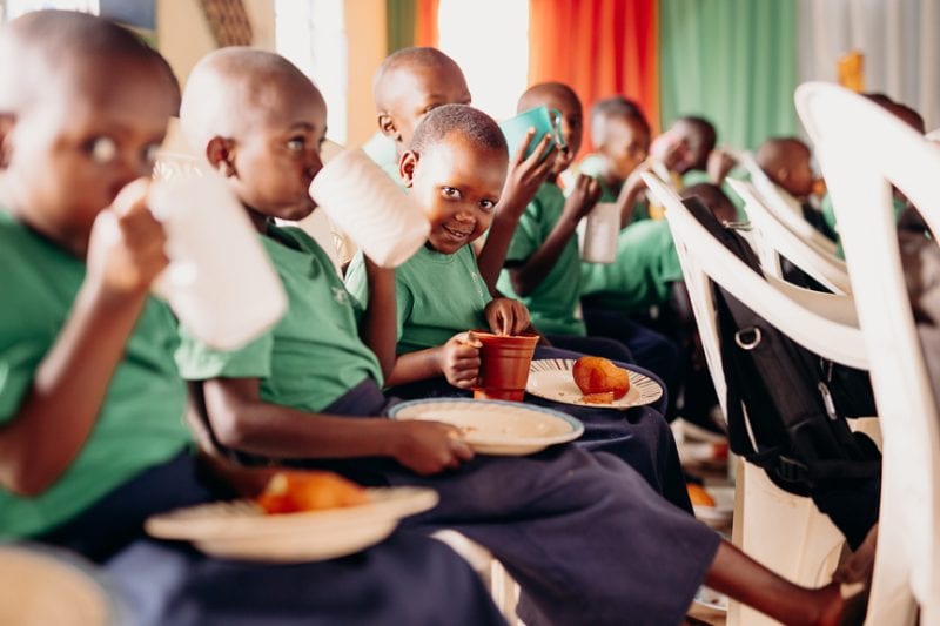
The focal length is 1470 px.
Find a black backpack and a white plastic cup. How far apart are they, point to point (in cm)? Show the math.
Black backpack: pixel (794, 408), depth ≈ 174.0 cm
White plastic cup: pixel (215, 263), depth ≈ 105.9 cm
Offset in the image plane ≈ 58.7 cm
Depth offset = 174.0 − 105.9 = 68.1 cm
Straight-line distance = √(offset in the image plane² + depth offset²) = √(58.7² + 68.1²) = 89.9 cm
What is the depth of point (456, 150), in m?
1.82
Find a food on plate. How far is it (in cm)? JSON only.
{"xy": [309, 492], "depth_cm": 116.5}
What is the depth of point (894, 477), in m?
1.48
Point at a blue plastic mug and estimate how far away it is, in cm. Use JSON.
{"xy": [536, 122], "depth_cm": 221.9}
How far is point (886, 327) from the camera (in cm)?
142.7
